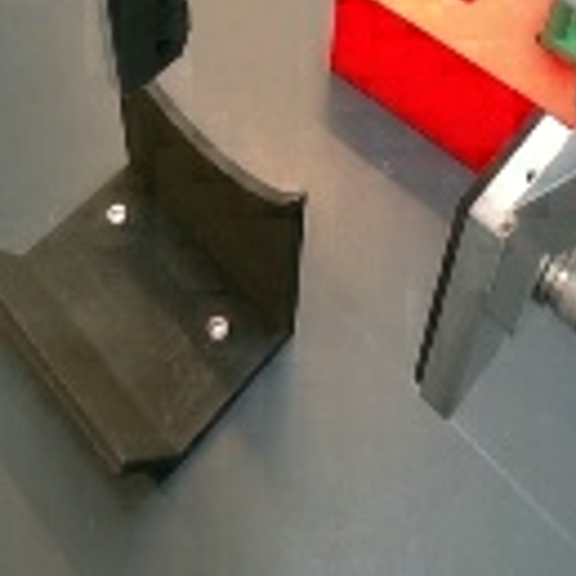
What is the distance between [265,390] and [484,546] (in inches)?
4.33

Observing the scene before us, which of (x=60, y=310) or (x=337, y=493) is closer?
(x=337, y=493)

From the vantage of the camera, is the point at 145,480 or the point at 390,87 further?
the point at 390,87

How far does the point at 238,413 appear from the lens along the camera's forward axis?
12.74 inches

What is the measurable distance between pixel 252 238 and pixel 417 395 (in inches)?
3.79

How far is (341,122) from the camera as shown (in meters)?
0.42

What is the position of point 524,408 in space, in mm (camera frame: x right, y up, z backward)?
(112, -43, -333)

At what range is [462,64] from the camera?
37.4 centimetres

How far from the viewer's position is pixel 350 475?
0.31 meters

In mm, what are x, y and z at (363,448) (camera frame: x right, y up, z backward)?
(35, -55, -319)

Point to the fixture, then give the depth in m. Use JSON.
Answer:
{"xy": [140, 310], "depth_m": 0.339}

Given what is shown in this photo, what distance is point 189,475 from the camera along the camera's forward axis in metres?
0.31

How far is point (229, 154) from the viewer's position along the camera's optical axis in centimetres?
40.0

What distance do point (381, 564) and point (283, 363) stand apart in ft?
0.28

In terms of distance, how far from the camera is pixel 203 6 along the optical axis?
460mm

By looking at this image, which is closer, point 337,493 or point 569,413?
point 337,493

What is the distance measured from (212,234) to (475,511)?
15.7cm

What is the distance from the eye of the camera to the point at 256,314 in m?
0.34
